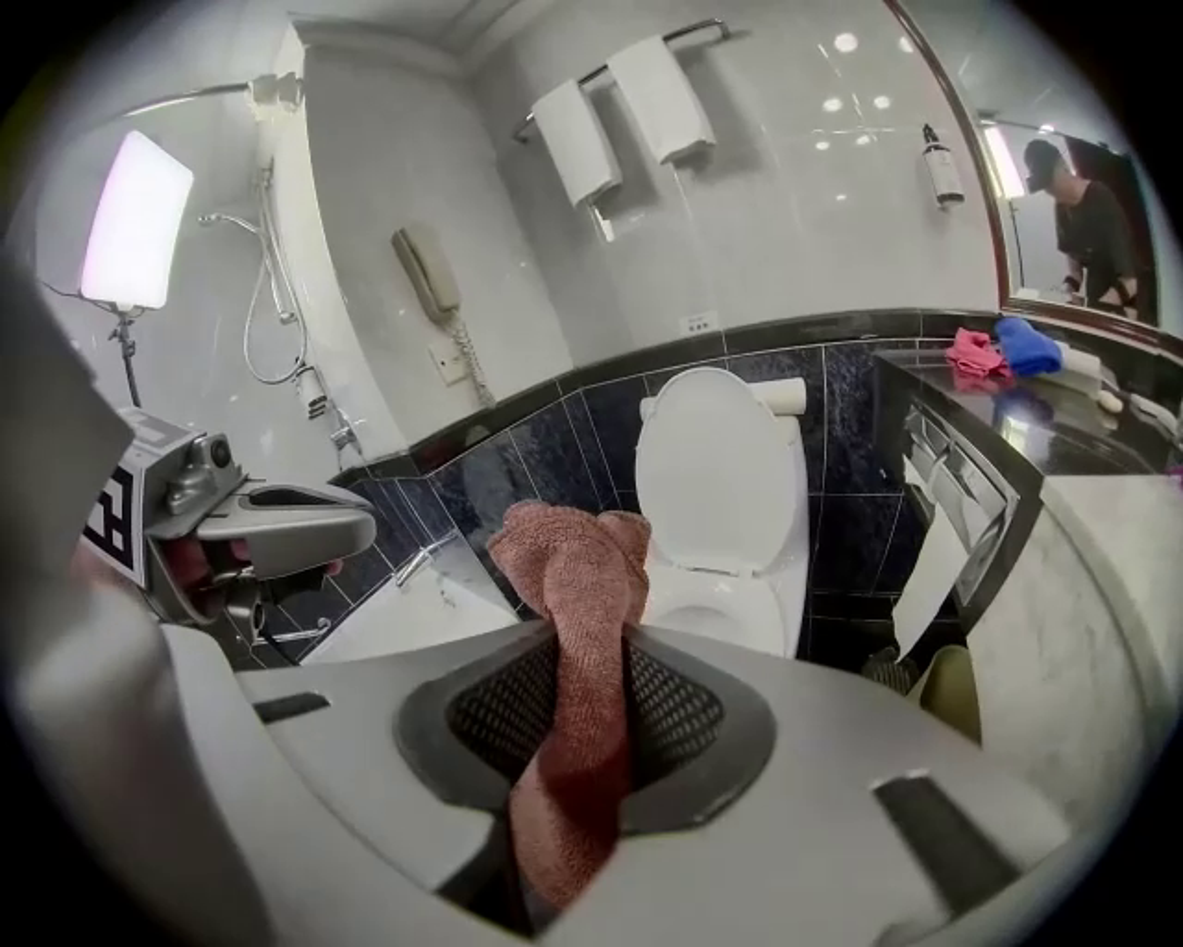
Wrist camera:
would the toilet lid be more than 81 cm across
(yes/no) no
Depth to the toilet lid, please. 57.4 cm
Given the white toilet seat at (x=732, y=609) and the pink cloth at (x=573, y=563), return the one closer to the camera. the pink cloth
